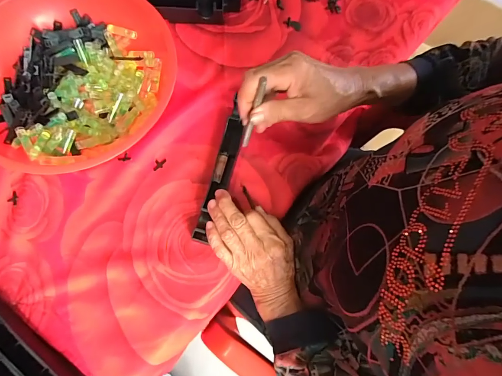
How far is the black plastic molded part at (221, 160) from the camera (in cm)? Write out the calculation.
Endpoints: (236, 96), (192, 238)
True size ≈ 18.6 cm
Apparent size = √((236 − 192)² + (238 − 96)²) = 149 px
Focal length ≈ 320 px
Depth = focal length × true size ÷ apparent size = 320 × 18.6 ÷ 149 = 39.9 cm
